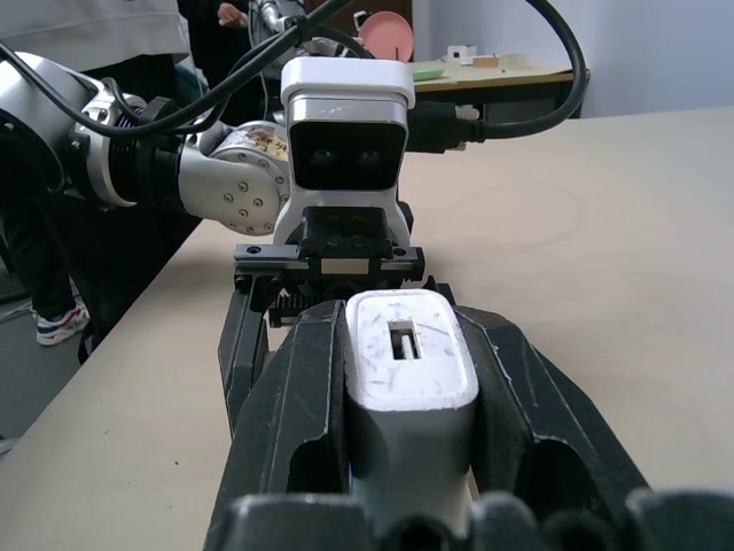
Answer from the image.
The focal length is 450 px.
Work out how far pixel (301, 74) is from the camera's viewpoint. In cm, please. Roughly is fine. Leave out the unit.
15
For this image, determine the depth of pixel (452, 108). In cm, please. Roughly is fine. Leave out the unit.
17
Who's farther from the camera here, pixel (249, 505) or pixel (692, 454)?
pixel (692, 454)
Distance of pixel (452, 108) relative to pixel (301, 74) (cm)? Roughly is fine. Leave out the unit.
6
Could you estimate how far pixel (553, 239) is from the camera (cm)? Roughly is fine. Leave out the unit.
32
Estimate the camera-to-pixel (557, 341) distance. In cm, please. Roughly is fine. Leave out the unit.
22
